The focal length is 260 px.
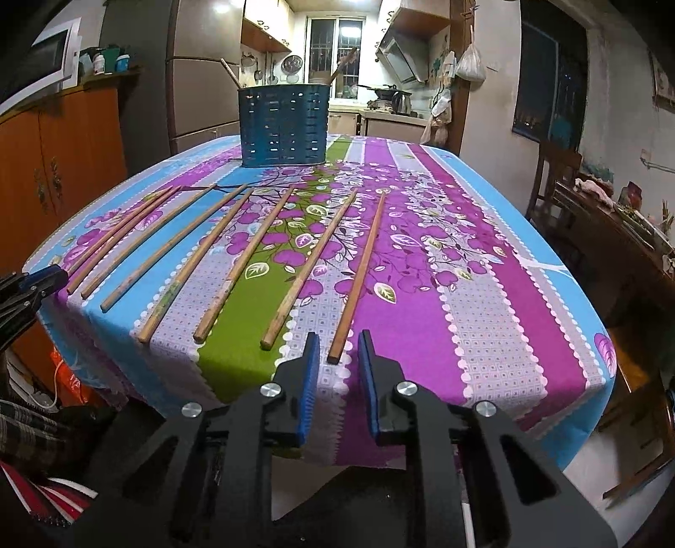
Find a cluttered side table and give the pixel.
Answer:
(625, 219)

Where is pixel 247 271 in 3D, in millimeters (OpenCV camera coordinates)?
(-68, -6, 182)

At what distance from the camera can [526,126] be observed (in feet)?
3.925

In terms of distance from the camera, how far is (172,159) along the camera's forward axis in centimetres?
51.9

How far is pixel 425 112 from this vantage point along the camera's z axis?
191.3 centimetres

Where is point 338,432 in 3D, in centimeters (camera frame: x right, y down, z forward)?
(0.0, 8.7, 12.8)

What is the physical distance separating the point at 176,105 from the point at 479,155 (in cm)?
167.2

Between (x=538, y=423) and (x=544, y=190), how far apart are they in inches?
79.30

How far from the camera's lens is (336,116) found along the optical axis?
8.972 feet

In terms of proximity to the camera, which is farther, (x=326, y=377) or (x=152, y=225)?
(x=152, y=225)

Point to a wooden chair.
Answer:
(553, 177)

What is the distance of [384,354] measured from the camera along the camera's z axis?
133 mm

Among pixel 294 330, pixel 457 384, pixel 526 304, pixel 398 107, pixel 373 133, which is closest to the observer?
pixel 457 384

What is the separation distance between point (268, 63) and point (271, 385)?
3942mm

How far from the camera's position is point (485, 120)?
119.6cm

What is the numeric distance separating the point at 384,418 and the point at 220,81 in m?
1.438

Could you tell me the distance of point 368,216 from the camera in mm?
260

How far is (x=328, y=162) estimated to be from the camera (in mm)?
429
